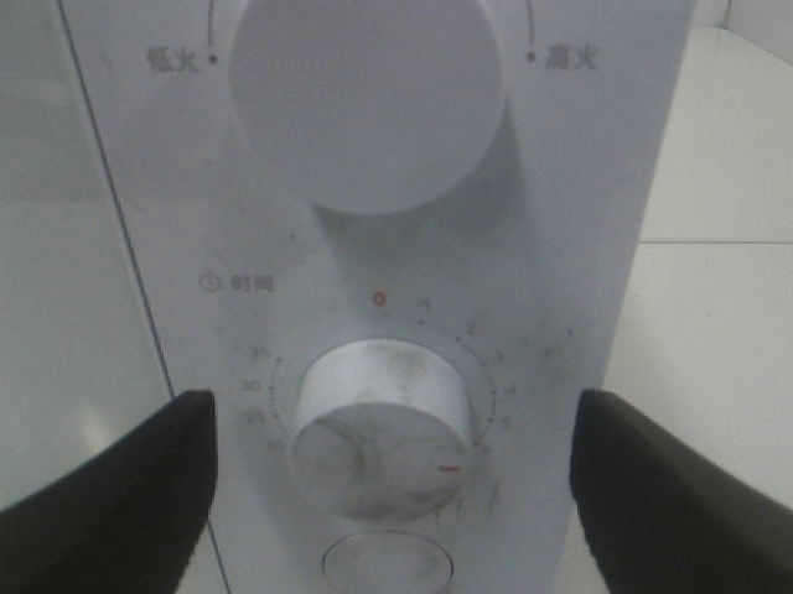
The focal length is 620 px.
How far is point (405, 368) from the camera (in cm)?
12.0
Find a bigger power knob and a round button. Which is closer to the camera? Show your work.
Bigger power knob: at (367, 98), depth ≈ 8.2 cm
Round button: at (388, 564), depth ≈ 16.8 cm
Comparison: 8.2 < 16.8
Answer: bigger power knob
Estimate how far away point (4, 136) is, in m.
0.10
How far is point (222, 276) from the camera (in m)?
0.12
